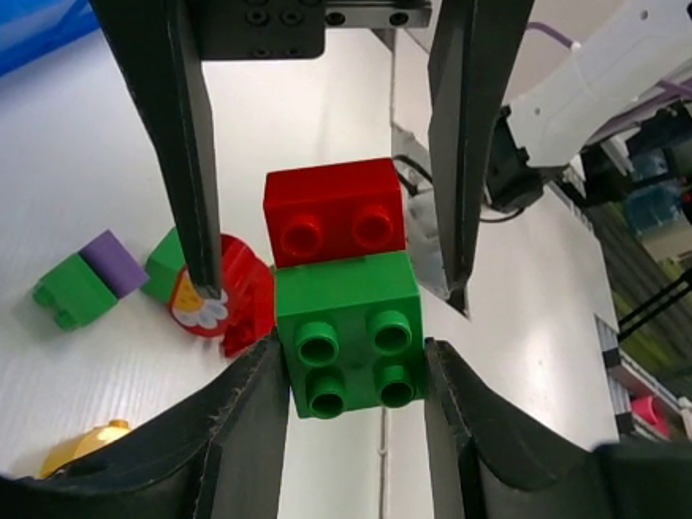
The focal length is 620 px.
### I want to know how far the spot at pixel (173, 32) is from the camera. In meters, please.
Around 0.142 m.

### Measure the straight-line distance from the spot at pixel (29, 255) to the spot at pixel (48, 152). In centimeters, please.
It comes to 6.9 cm.

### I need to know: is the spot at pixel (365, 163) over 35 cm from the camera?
no

